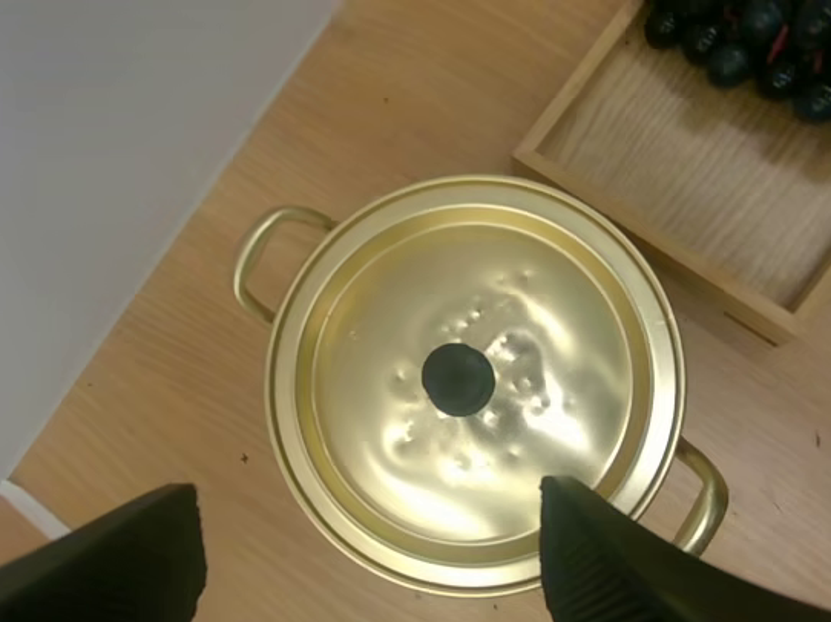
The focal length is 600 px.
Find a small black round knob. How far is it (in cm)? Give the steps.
Pixel: (457, 374)
Opposite edges: (442, 345), (474, 411)
Apparent span = sqrt((474 - 442)**2 + (411 - 345)**2) = 73 px
Actual span ~ 2.8 cm
Depth = focal length * actual span / apparent span = 600 * 2.8 / 73 = 23.0 cm
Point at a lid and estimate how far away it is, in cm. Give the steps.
Pixel: (554, 382)
Opposite edges: (300, 498), (644, 263)
Apparent span = sqrt((644 - 300)**2 + (498 - 263)**2) = 417 px
Actual span ~ 17.1 cm
Depth = focal length * actual span / apparent span = 600 * 17.1 / 417 = 24.6 cm
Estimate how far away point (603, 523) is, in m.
0.092
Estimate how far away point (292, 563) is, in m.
0.323
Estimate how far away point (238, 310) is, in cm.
34.3
